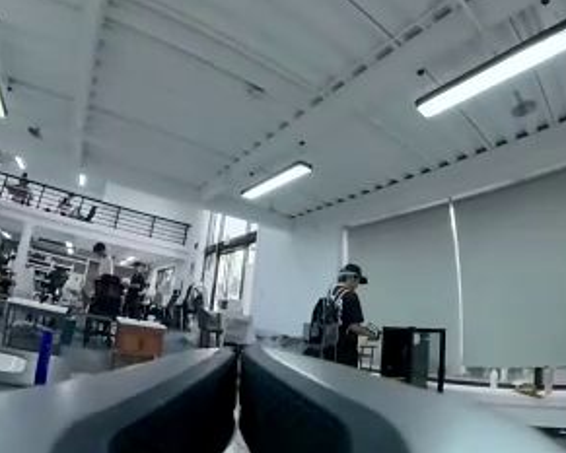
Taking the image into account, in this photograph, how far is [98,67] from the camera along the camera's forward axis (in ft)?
6.432

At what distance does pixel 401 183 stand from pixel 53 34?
4042mm

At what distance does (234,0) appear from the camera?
1510mm

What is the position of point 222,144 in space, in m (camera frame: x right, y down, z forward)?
(-0.668, -0.919, 3.156)

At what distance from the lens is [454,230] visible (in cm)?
329.7

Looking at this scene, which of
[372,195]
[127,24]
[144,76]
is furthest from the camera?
[372,195]

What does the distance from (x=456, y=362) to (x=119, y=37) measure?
14.964 feet

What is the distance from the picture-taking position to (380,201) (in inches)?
155.58

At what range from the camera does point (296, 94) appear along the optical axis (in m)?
2.342

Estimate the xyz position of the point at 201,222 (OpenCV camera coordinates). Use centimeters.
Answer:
(-150.4, -6.4, 526.3)

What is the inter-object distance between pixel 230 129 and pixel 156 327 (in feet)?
8.531

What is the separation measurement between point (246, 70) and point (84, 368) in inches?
152.97

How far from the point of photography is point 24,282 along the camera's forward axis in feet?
9.652

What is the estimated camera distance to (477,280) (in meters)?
3.059

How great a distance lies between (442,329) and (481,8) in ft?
9.018

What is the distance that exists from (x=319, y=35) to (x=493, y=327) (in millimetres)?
3311

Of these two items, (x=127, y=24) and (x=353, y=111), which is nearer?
(x=127, y=24)

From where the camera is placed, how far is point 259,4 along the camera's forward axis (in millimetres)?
1541

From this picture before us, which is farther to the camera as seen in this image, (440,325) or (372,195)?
(372,195)

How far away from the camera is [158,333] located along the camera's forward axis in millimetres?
3417

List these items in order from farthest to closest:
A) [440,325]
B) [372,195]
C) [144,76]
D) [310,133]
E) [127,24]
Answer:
[372,195] > [440,325] > [310,133] > [144,76] > [127,24]

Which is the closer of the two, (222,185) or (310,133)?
(310,133)

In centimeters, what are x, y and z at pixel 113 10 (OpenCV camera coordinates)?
(-111.0, -146.4, 148.1)
